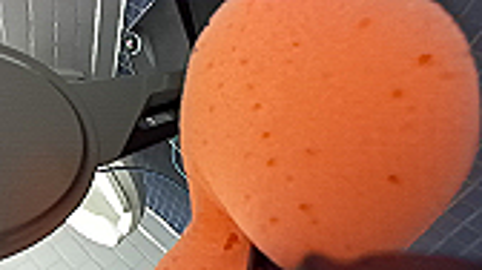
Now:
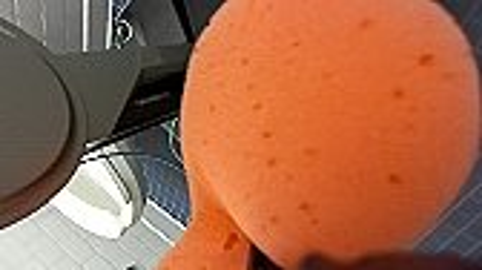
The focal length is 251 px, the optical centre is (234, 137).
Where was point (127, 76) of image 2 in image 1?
[135, 99]
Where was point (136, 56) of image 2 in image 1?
[143, 80]
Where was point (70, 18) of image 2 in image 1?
[81, 26]
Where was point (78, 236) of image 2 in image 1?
[76, 242]
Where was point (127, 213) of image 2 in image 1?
[125, 222]
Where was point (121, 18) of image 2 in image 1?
[132, 30]
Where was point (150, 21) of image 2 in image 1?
[159, 36]
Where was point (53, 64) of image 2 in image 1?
[67, 92]
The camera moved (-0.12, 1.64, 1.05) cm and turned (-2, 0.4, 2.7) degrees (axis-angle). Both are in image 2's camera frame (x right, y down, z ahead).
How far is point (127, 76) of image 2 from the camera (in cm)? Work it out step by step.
Same point in image 1: (135, 99)
Lens distortion: small
Corrected for the turn = (135, 99) rotated by (2, -0.4, -2.7) degrees = (131, 95)
Shift in y = 95 - 76 = 19 px
Pixels from centre = 95 - 137 = -42 px
Depth = (focal length · move down - pixels from centre · move ahead) / shift = (251 · 1.64 - (-42) · 1.05) / 19 = (411.64 - (-44.1)) / 19 = 455.74 / 19 = 24.0 cm
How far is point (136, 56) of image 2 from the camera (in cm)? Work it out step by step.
Same point in image 1: (143, 80)
Lens distortion: small
Corrected for the turn = (143, 80) rotated by (2, -0.4, -2.7) degrees = (137, 75)
Shift in y = 75 - 56 = 19 px
Pixels from centre = 75 - 137 = -62 px
Depth = (focal length · move down - pixels from centre · move ahead) / shift = (251 · 1.64 - (-62) · 1.05) / 19 = (411.64 - (-65.1)) / 19 = 476.74 / 19 = 25.1 cm
